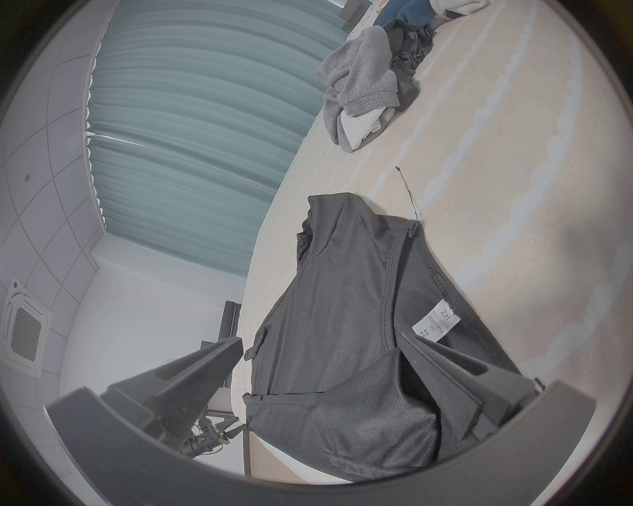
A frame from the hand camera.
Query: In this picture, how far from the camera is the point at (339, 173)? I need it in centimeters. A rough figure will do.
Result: 32 cm
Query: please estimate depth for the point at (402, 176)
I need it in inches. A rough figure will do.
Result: 7 in
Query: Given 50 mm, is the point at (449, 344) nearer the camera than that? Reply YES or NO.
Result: NO
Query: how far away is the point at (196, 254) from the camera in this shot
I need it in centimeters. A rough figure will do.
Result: 215 cm
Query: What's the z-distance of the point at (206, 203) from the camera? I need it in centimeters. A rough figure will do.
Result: 162 cm
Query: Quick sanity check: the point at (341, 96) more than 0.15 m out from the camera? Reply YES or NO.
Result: YES
